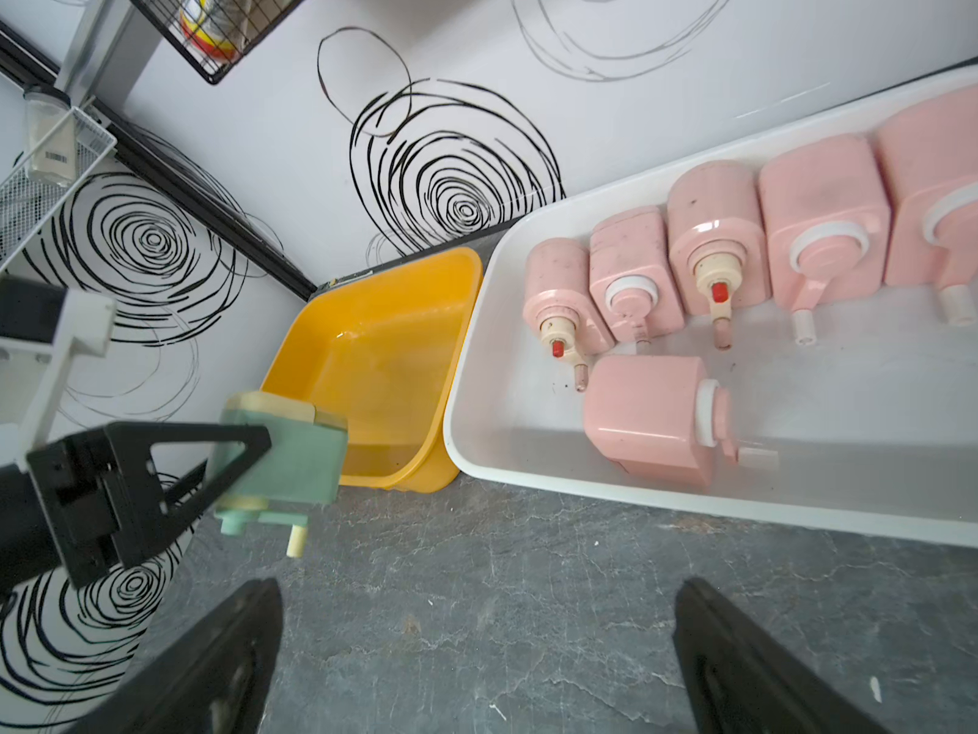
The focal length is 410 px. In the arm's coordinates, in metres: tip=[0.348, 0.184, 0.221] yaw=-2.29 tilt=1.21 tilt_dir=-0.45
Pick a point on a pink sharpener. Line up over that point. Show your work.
Pink sharpener: at (824, 197)
Going straight down, the gripper lands at: (691, 665)
Error right in the picture ≈ 0.148 m
Error up in the picture ≈ 0.194 m
Picture right, in the arm's axes = (cos(yaw), sin(yaw)) = (cos(-2.29), sin(-2.29)) = (-0.659, -0.752)
Picture up, in the arm's axes = (-sin(yaw), cos(yaw)) = (0.752, -0.659)
Move = error right · picture right + error up · picture up = 0.148 · (-0.659, -0.752) + 0.194 · (0.752, -0.659) = (0.048, -0.239) m
New position = tip + move = (0.348, 0.184) + (0.048, -0.239) = (0.396, -0.055) m
Length of the move = √(0.048² + (-0.239)²) = 0.244 m
Lined up already (within 0.02 m)? 0.244 ≥ 0.02, so no
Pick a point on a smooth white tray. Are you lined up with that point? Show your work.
Smooth white tray: at (917, 419)
Going straight down, the gripper lands at: (691, 665)
Error right in the picture ≈ 0.147 m
Error up in the picture ≈ 0.099 m
Picture right, in the arm's axes = (cos(yaw), sin(yaw)) = (cos(-2.29), sin(-2.29)) = (-0.659, -0.752)
Picture up, in the arm's axes = (-sin(yaw), cos(yaw)) = (0.752, -0.659)
Move = error right · picture right + error up · picture up = 0.147 · (-0.659, -0.752) + 0.099 · (0.752, -0.659) = (-0.022, -0.176) m
New position = tip + move = (0.348, 0.184) + (-0.022, -0.176) = (0.326, 0.008) m
Length of the move = √((-0.022)² + (-0.176)²) = 0.177 m
Lined up (within 0.02 m)? 0.177 ≥ 0.02, so no
